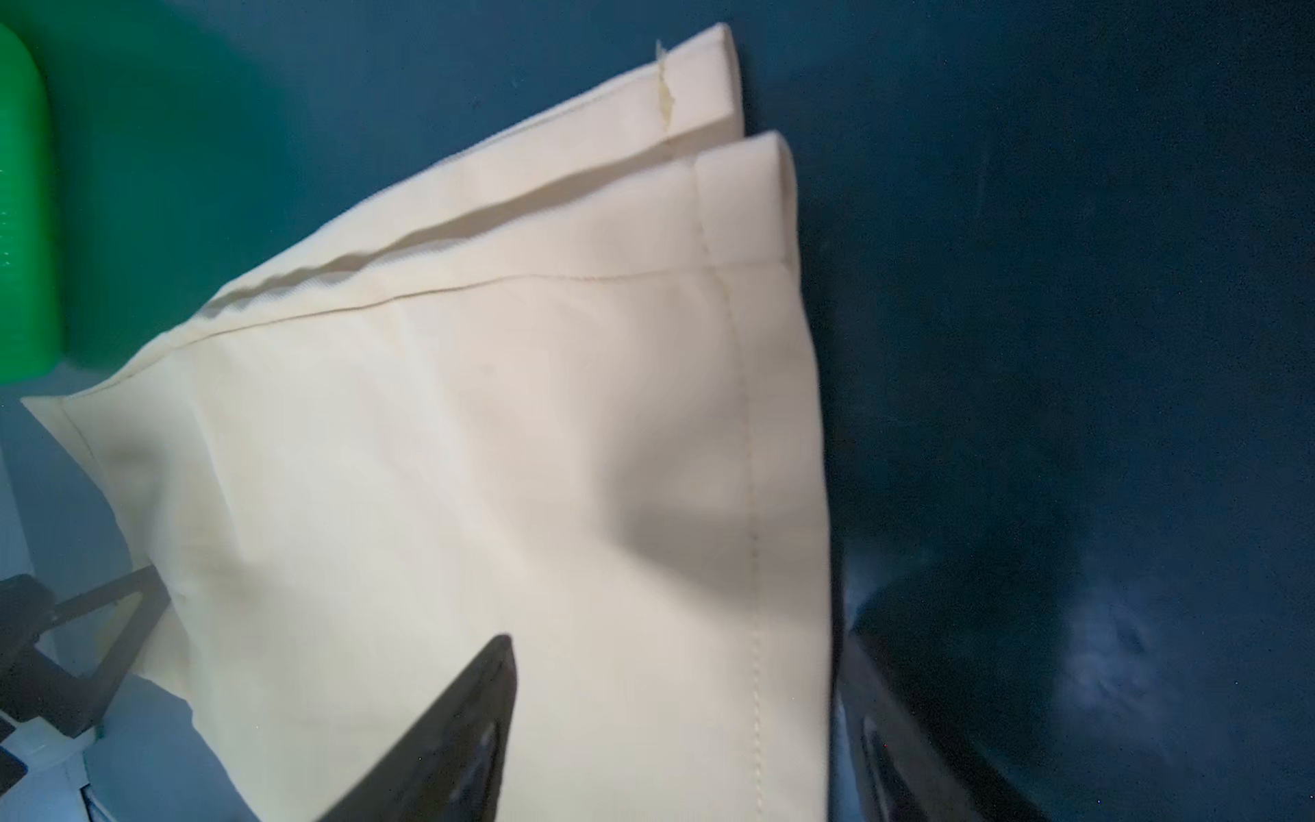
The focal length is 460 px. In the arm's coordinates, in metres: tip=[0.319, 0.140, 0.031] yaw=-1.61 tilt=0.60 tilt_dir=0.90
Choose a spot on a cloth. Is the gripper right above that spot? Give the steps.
Cloth: pixel (481, 423)
Where the gripper would land: (704, 615)
Offset right in the picture: about -0.059 m
Offset up in the picture: about 0.041 m
Picture right, in the arm's axes = (cos(yaw), sin(yaw)) = (cos(-1.61), sin(-1.61)) = (-0.039, -0.999)
Picture up, in the arm's axes = (-sin(yaw), cos(yaw)) = (0.999, -0.039)
Move = offset right * picture right + offset up * picture up = -0.059 * (-0.039, -0.999) + 0.041 * (0.999, -0.039) = (0.043, 0.057) m
New position = tip + move = (0.319, 0.140) + (0.043, 0.057) = (0.362, 0.197) m
Distance to move = sqrt(0.043^2 + 0.057^2) = 0.071 m
Lined up (within 0.02 m)? 0.071 >= 0.02, so no
